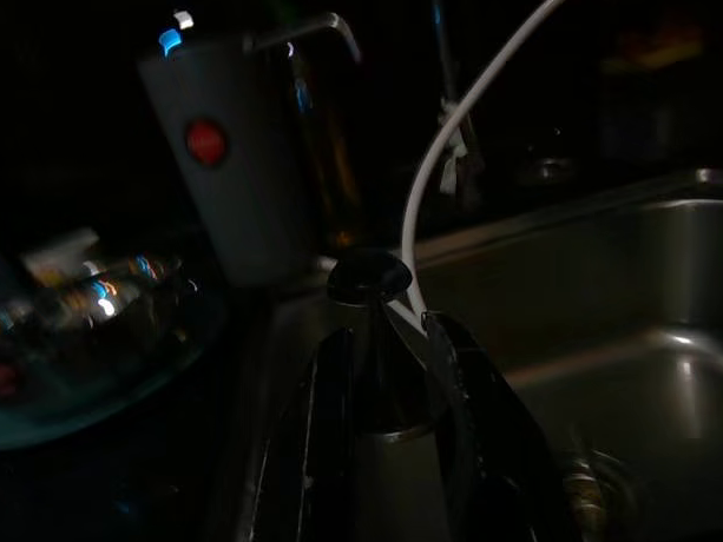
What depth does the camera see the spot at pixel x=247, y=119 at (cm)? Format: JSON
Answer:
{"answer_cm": 44.7}
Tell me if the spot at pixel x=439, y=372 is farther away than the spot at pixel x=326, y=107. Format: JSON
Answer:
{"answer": false}
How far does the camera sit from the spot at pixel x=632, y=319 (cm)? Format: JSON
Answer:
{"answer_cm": 53.5}
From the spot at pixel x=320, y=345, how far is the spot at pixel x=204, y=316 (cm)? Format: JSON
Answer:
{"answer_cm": 35.9}
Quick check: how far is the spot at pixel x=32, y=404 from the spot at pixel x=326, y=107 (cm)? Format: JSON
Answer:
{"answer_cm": 39.2}
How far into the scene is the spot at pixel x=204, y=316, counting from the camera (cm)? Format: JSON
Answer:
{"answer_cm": 42.9}
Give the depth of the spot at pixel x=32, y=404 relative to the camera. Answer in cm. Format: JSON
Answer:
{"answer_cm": 31.1}
